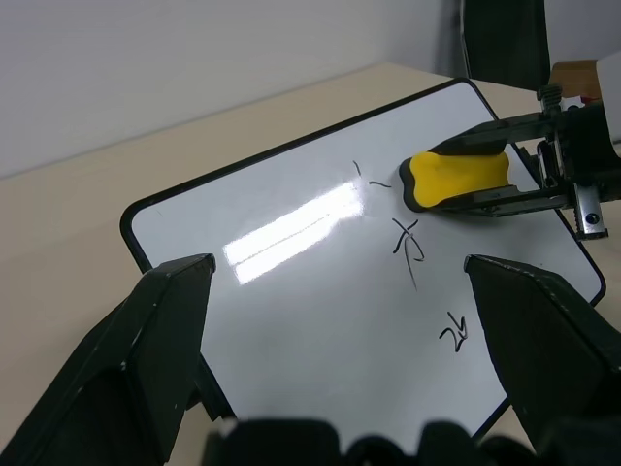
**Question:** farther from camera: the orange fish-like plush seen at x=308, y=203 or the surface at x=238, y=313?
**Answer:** I'd need a view that shows the orange fish-like plush, and this one doesn't.

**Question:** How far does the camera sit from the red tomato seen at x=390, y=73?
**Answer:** I can't find the red tomato in this picture.

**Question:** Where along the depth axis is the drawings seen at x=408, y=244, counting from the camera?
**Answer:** 0.223 metres

